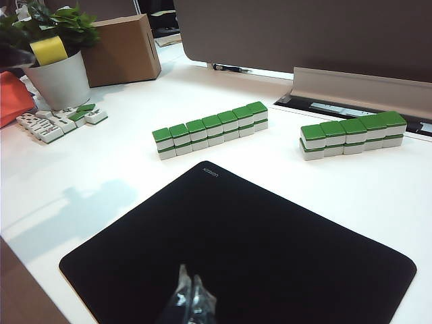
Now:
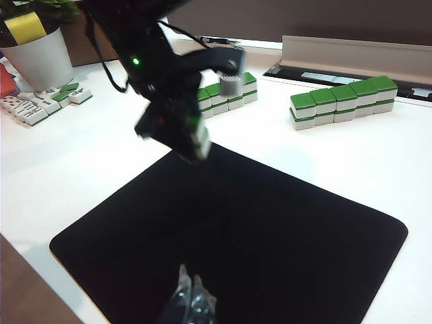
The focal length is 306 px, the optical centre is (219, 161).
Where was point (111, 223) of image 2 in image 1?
[120, 244]
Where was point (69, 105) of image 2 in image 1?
[85, 125]
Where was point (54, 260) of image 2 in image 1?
[61, 278]
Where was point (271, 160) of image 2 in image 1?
[280, 189]
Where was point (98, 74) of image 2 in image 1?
[114, 96]
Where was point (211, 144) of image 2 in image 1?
[222, 170]
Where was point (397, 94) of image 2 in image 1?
[406, 130]
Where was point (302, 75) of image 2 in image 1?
[312, 105]
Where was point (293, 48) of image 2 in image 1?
[304, 79]
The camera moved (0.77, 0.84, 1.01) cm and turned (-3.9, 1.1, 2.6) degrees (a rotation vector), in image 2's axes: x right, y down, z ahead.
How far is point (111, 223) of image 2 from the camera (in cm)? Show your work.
In image 1: (120, 244)
Lens distortion: small
Corrected for the turn = (120, 244) rotated by (3.9, -1.1, -2.6) degrees = (119, 227)
Parallax in x = 119 - 111 = 8 px, too small to triangulate
Depth by eye ≈ 42.7 cm
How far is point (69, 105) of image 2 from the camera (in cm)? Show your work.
In image 1: (85, 125)
Lens distortion: small
Corrected for the turn = (85, 125) rotated by (3.9, -1.1, -2.6) degrees = (75, 110)
Parallax in x = 75 - 69 = 6 px, too small to triangulate
Depth by eye ≈ 75.2 cm
